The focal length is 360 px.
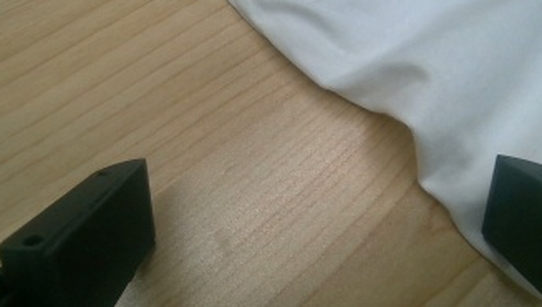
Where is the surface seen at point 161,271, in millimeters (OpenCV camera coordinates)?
(-29, 32, 98)

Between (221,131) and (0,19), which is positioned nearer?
(221,131)

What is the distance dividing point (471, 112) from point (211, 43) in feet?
0.290

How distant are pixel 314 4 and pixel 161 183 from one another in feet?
0.270

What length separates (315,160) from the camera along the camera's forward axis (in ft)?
0.360

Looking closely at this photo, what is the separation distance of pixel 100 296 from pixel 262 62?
0.086 meters

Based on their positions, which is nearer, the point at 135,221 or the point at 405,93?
the point at 135,221

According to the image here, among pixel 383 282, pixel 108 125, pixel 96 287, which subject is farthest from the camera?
pixel 108 125

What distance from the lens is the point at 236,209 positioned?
0.341ft

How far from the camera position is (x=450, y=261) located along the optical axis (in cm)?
9.7

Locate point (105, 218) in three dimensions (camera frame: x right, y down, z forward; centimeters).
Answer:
(-3.2, 1.2, 6.9)

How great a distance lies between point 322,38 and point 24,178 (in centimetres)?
10.5

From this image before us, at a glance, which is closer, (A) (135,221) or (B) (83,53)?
(A) (135,221)

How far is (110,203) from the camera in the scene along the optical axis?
0.071 meters

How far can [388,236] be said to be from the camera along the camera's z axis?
0.328 ft

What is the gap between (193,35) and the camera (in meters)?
0.129

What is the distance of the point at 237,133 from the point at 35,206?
0.062m

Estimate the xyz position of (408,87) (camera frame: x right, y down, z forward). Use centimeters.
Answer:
(4.3, -2.1, 11.0)

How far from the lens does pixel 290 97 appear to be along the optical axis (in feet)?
0.388

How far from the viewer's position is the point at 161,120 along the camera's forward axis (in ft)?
0.380

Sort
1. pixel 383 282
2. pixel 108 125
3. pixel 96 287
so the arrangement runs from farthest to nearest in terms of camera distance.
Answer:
pixel 108 125 > pixel 383 282 > pixel 96 287

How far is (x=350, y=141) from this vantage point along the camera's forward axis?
0.112 metres
